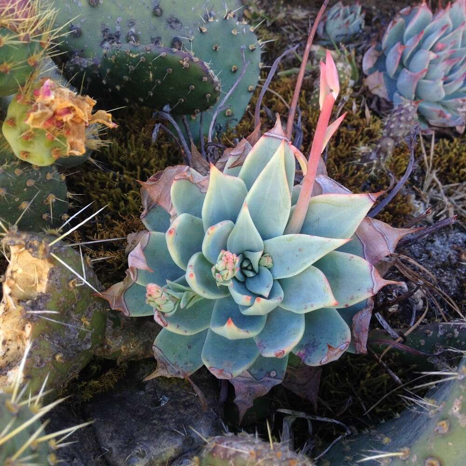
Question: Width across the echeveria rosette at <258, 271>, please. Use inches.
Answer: 6.2 inches

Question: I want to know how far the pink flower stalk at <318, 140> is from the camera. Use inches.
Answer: 14.9 inches

